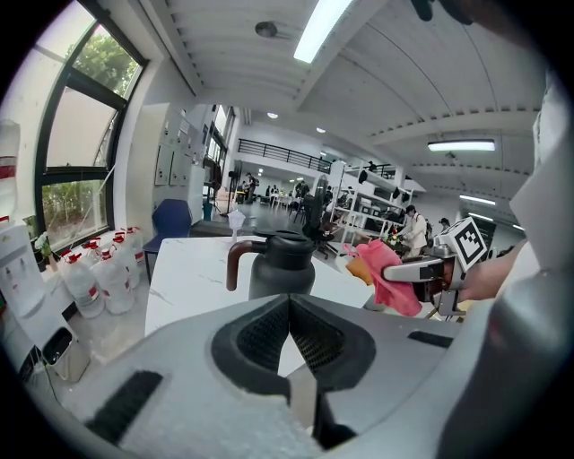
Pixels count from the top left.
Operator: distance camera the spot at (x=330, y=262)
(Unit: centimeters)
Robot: I'd say 245.1 cm.
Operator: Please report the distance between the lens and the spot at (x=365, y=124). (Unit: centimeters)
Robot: About 222.0 cm from the camera.
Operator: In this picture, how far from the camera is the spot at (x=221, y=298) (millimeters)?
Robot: 330 mm from the camera.
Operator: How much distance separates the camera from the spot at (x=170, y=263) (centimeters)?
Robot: Around 39.8 cm.
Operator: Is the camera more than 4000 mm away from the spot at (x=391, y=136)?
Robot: nope
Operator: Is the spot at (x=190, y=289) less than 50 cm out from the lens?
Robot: yep
